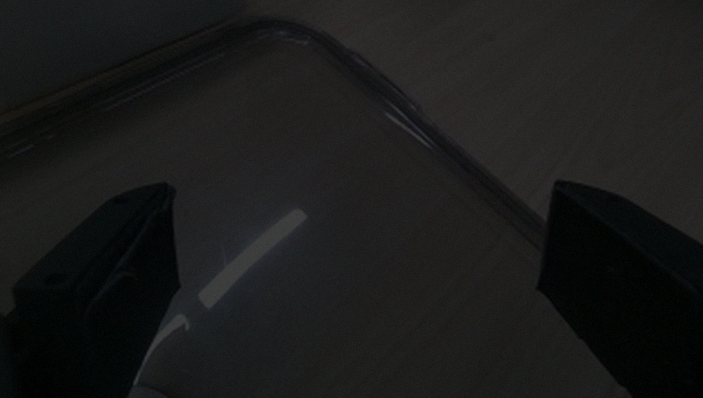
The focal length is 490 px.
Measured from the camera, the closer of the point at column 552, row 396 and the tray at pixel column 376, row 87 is the point at column 552, row 396.
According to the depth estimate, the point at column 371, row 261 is 16.1 cm from the camera.
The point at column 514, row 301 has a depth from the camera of 16.9 cm.
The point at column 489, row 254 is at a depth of 17.6 cm.
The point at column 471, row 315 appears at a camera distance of 16.2 cm.
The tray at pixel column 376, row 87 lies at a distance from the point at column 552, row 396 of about 12.7 cm.
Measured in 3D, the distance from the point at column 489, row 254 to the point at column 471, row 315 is 2.5 cm.
